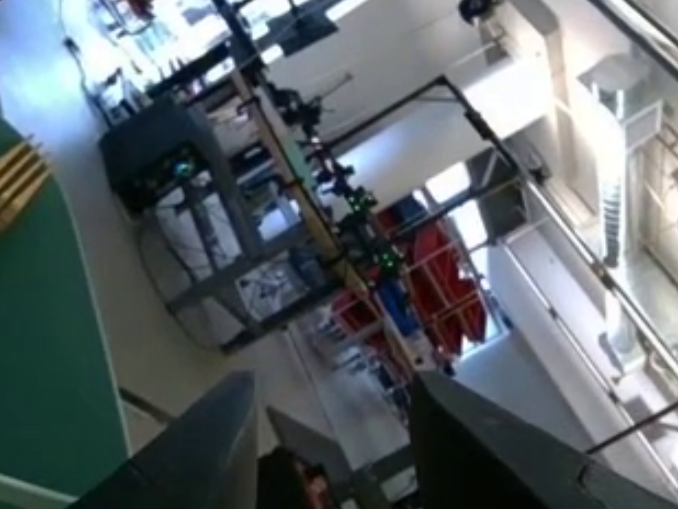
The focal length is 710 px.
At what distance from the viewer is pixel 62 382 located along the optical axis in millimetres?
302

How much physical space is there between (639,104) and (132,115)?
104.20 inches

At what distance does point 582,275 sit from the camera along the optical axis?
4518mm

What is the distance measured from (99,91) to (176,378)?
1.917 metres

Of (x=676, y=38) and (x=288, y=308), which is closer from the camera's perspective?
(x=676, y=38)

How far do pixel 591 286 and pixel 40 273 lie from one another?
4506mm

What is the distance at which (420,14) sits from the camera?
4389 mm

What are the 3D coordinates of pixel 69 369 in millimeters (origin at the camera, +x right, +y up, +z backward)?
(-119, -51, -305)

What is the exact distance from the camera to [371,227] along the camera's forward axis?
140.61 inches

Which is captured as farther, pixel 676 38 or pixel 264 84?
pixel 264 84

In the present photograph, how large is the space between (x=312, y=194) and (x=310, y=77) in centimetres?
114.6

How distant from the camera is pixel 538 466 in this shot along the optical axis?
7.6cm

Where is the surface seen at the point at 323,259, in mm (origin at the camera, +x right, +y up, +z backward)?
(-83, -30, -3523)

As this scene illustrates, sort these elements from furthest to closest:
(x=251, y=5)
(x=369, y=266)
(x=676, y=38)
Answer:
(x=251, y=5) > (x=369, y=266) > (x=676, y=38)

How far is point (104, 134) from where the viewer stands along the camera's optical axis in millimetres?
3810

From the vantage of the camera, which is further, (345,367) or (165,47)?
(345,367)

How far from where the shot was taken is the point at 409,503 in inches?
117.00

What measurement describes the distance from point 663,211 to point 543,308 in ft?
2.848

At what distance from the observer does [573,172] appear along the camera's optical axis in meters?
4.495

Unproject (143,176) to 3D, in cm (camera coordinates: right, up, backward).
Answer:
(-99.4, 39.3, -359.5)

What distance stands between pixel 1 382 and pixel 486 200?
4376 millimetres

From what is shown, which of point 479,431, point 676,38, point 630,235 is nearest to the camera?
point 479,431

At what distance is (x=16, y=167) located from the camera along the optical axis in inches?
13.52
